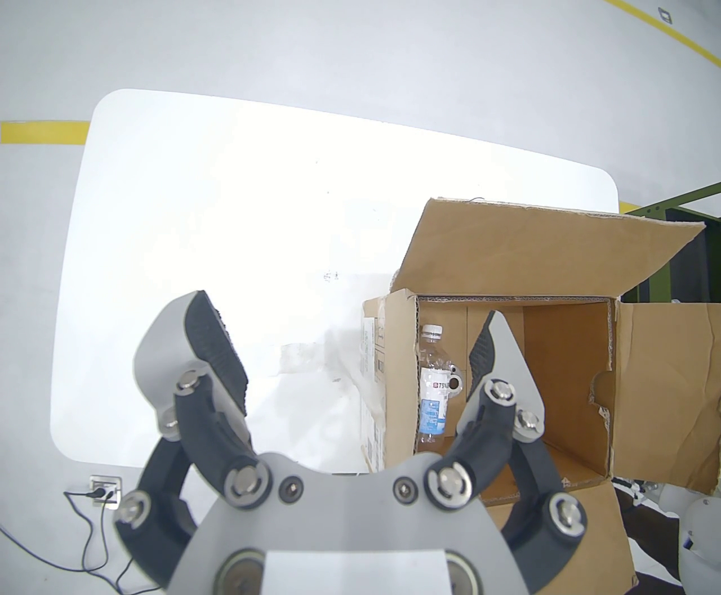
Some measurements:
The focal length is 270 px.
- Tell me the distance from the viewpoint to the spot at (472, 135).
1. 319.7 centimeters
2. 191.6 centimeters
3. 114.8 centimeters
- 3
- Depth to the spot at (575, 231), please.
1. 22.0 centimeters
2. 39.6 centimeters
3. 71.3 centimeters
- 1
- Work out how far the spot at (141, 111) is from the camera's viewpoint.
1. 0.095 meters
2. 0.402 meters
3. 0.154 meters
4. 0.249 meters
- 2
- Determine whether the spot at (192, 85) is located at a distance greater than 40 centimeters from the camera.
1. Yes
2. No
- 1
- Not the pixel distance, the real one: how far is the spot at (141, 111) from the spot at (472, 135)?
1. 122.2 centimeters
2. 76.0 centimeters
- 1
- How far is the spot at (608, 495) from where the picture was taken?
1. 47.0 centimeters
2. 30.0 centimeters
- 2
